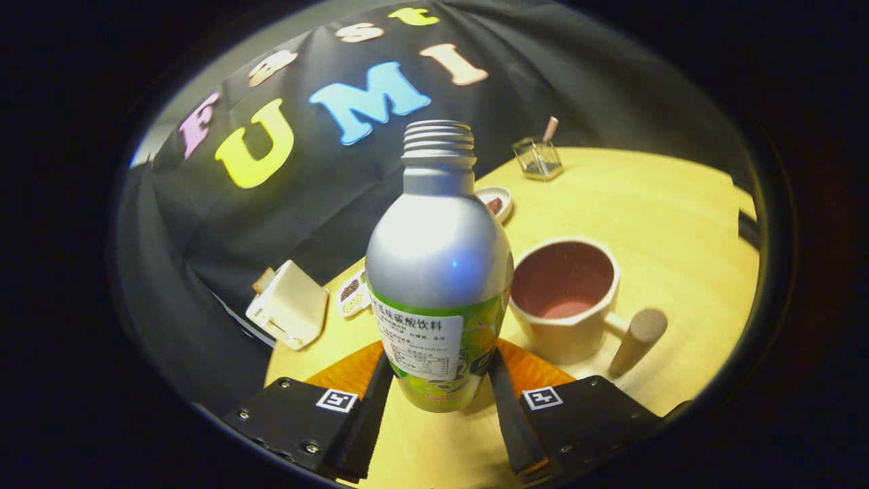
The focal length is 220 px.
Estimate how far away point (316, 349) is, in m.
0.354
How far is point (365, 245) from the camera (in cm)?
68.9
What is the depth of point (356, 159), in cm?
58.8
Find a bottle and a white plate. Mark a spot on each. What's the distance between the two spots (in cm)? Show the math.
Bottle: at (438, 259), depth ≈ 7.2 cm
White plate: at (487, 192), depth ≈ 50.6 cm
Offset across the image ≈ 20.1 cm
Depth offset = 50.6 - 7.2 = 43.4 cm
Total distance = √(offset across the image² + depth offset²) = √(20.1² + 43.4²) = 47.8 cm
